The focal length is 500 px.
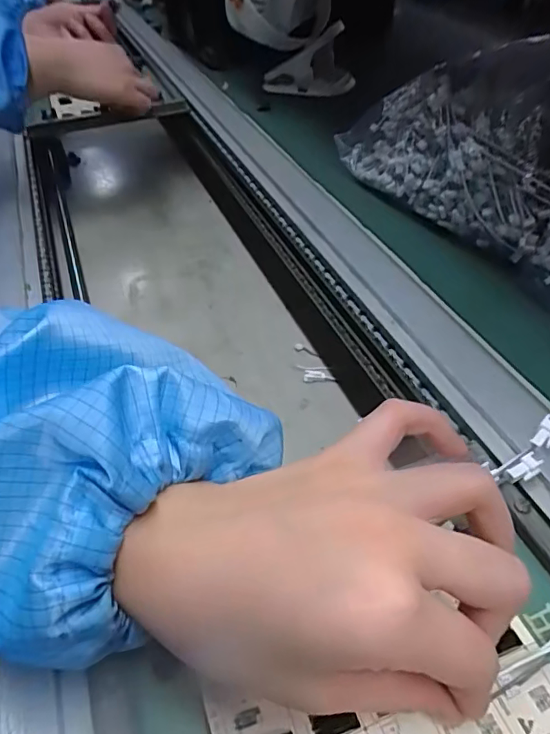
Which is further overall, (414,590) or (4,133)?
(4,133)

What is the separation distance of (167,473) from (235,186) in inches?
17.80

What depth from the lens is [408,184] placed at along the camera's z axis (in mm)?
425

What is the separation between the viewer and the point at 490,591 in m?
0.157

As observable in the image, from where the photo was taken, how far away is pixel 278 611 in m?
0.143

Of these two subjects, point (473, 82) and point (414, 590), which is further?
point (473, 82)

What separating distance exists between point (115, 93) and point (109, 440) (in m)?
0.563

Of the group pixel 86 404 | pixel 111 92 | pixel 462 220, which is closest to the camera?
pixel 86 404

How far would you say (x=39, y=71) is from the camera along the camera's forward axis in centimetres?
54.7

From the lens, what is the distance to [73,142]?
910mm

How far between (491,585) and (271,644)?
0.231ft

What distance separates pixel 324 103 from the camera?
0.672 meters

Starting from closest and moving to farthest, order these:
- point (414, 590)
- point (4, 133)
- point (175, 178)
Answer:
1. point (414, 590)
2. point (4, 133)
3. point (175, 178)

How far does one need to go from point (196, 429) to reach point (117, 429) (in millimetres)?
31

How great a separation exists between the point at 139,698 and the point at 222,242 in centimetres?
50.4

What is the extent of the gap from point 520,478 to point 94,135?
89.8 centimetres

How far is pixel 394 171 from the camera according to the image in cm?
43.6

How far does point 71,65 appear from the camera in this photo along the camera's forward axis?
1.782ft

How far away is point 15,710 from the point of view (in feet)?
0.616

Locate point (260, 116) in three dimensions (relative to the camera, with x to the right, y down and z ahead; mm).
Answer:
(-20, -329, 664)

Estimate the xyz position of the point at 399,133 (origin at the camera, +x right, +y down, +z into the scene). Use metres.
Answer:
(0.110, -0.207, 0.447)

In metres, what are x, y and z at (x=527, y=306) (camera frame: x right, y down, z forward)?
(0.174, -0.042, 0.349)

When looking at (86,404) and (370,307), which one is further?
(370,307)
